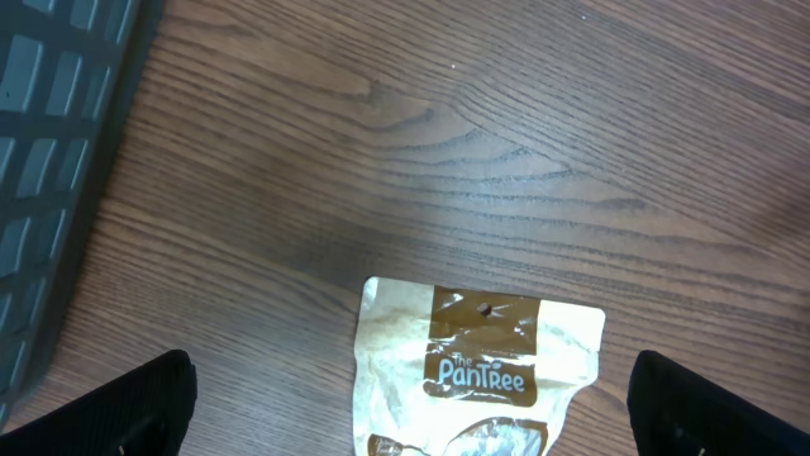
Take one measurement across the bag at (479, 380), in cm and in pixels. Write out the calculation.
True size ≈ 14.7 cm
Endpoints: (357, 365), (574, 393)
Size in pixels = √((574 − 357)² + (393 − 365)²) = 219 px
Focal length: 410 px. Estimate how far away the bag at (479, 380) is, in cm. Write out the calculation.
Distance from the camera = focal length × true size / size in pixels = 410 × 14.7 / 219 = 27.5 cm
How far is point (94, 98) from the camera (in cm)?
18.6
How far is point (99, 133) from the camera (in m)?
0.201
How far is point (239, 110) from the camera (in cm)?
23.9
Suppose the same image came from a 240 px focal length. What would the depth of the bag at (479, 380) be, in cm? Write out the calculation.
Distance from the camera = focal length × true size / size in pixels = 240 × 14.7 / 219 = 16.1 cm
